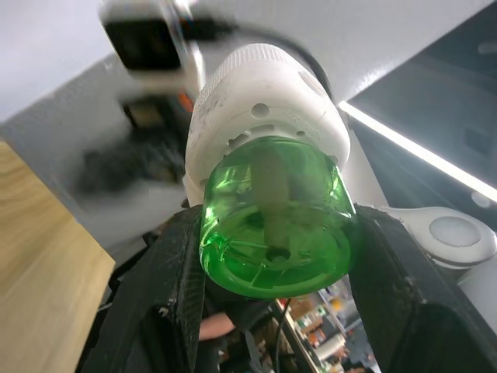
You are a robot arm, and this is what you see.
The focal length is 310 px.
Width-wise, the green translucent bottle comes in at 3.9 centimeters.
